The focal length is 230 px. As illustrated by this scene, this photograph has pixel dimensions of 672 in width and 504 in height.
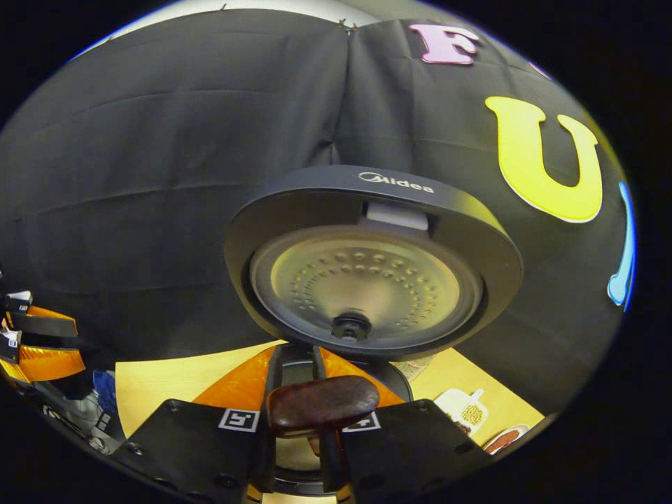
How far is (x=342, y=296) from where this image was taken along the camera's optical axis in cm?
18.6

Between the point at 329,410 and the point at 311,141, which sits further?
the point at 311,141

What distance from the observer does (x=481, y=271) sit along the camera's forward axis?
10.7cm

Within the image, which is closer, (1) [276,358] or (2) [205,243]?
(1) [276,358]

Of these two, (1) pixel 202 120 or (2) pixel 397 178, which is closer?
(2) pixel 397 178

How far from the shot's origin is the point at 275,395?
68mm

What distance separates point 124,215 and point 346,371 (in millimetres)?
835

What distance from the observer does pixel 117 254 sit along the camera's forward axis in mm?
507

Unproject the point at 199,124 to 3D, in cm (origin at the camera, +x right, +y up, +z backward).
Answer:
(-43.5, 50.7, -53.5)

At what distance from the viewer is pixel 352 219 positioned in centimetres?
10.4

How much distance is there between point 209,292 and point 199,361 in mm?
546

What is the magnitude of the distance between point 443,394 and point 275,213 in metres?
0.49

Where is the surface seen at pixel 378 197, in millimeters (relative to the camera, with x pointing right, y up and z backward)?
(19, 26, -92)

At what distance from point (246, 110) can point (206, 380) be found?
2.983 ft

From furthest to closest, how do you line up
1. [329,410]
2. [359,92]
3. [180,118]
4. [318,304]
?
1. [359,92]
2. [180,118]
3. [318,304]
4. [329,410]

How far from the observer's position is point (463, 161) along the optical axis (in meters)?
0.51

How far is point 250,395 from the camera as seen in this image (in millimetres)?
78

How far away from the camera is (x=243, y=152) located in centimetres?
67.7

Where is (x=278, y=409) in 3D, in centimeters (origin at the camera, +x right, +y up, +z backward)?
(-1.8, -6.6, -6.1)

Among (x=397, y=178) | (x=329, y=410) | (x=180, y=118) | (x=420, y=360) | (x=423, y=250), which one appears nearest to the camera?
(x=329, y=410)

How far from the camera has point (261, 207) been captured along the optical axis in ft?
0.35

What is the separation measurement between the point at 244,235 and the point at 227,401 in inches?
4.19

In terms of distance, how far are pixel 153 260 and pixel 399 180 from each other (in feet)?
2.83
